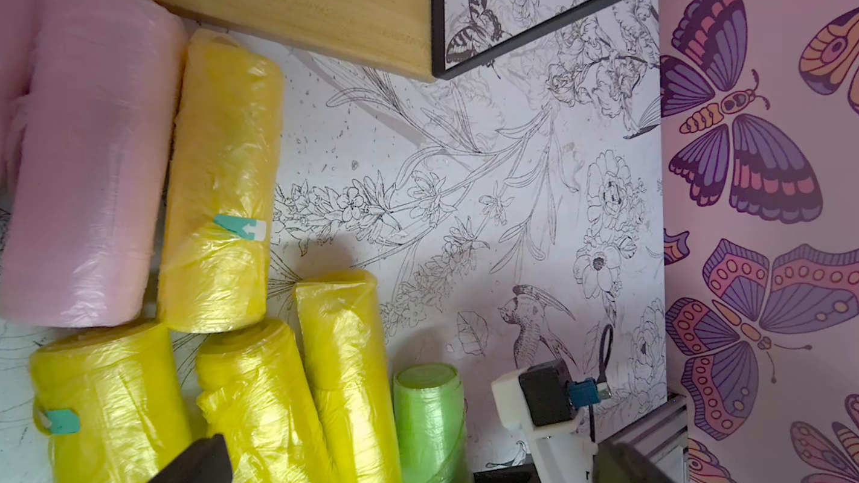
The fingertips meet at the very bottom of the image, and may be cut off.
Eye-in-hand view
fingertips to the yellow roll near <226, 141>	16.8 cm.
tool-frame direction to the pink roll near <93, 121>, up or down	Up.
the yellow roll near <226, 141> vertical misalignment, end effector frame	Up by 3.6 cm.
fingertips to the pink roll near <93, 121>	18.4 cm.
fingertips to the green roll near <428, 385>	19.4 cm.
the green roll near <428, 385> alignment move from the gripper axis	Right by 0.9 cm, down by 12.8 cm.
